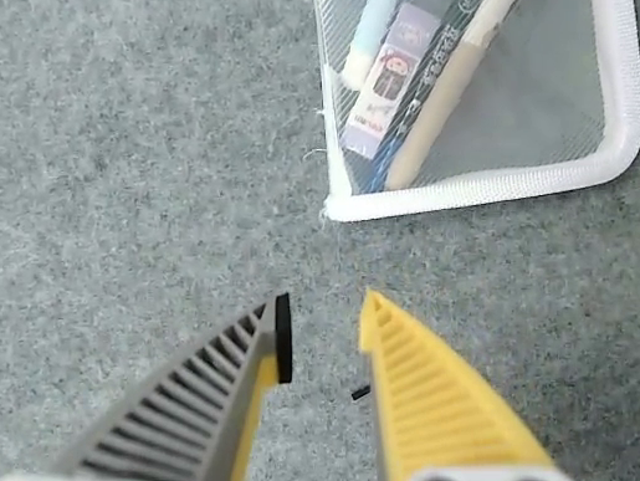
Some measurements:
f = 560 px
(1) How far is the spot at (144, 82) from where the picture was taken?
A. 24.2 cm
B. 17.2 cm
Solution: A.
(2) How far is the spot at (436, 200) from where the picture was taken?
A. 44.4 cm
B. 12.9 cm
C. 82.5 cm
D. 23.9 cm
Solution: D.
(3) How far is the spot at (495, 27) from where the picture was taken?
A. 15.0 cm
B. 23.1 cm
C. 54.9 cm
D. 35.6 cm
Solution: B.
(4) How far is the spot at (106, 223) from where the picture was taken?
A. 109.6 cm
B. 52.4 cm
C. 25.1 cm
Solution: C.
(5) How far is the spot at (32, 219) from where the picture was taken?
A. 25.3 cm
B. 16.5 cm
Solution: A.
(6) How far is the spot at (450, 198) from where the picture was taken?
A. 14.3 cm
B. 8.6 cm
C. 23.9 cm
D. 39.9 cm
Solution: C.
